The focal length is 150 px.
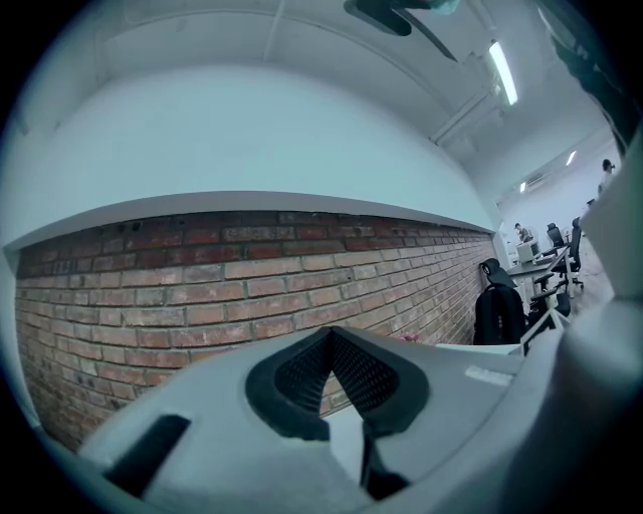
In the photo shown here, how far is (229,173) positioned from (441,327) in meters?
1.154

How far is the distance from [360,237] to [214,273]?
0.543 m

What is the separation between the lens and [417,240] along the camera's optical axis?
79.5 cm

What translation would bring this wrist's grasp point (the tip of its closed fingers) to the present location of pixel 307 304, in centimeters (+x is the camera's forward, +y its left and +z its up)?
(34.9, 6.0, -10.1)

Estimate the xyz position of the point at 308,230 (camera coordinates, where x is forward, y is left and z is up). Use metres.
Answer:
(0.539, 0.056, 0.091)

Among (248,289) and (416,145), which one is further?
(416,145)

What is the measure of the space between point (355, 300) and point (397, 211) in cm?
42.9

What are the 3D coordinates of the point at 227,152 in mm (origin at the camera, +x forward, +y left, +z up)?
(349, 285, 304)

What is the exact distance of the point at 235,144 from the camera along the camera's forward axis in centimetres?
36.7

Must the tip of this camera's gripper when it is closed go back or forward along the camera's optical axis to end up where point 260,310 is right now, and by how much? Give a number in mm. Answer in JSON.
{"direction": "forward", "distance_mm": 290}

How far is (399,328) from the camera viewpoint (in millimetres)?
562

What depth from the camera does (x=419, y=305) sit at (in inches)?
25.54

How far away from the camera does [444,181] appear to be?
105.6cm

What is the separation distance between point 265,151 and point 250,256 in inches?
13.16

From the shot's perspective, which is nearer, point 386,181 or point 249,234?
point 249,234

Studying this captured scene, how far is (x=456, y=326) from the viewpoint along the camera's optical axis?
0.745 meters

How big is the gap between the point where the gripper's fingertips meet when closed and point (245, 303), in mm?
373

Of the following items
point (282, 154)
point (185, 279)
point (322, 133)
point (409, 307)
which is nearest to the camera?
point (185, 279)

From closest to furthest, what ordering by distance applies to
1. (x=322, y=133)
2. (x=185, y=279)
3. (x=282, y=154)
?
(x=185, y=279)
(x=282, y=154)
(x=322, y=133)

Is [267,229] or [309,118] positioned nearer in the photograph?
[267,229]

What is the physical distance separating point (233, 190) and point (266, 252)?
0.676ft

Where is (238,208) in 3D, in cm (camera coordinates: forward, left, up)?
(40.4, 25.5, 14.0)

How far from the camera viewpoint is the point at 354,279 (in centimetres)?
55.1

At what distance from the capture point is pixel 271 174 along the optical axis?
38.4cm

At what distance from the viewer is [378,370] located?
64 mm

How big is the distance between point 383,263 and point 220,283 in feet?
1.995

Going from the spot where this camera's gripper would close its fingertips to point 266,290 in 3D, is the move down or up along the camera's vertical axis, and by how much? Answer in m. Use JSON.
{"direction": "down", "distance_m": 0.051}
